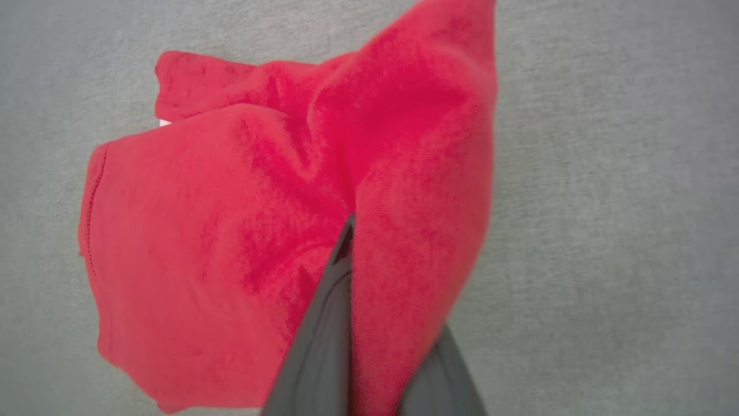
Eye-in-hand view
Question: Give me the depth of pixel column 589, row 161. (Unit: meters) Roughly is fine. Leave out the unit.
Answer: 0.13

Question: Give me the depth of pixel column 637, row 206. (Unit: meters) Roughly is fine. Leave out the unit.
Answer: 0.13

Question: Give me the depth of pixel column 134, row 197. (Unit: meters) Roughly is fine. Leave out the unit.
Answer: 0.14

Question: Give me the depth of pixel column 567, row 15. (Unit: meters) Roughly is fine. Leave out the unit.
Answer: 0.14

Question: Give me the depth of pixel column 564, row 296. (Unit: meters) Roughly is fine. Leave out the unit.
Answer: 0.13

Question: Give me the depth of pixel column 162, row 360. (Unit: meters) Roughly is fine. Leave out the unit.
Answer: 0.14

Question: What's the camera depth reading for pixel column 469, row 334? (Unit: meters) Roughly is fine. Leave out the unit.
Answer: 0.14

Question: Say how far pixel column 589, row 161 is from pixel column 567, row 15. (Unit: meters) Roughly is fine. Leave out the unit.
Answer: 0.07

